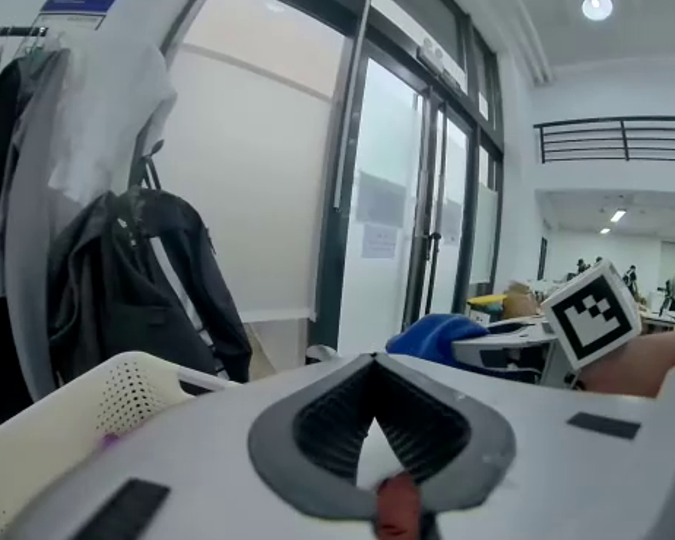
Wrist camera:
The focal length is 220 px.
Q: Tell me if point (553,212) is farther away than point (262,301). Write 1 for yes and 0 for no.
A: 1
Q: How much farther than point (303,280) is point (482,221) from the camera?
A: Depth difference is 105 cm.
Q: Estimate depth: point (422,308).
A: Roughly 172 cm from the viewpoint.
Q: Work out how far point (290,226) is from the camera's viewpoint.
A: About 109 cm from the camera.
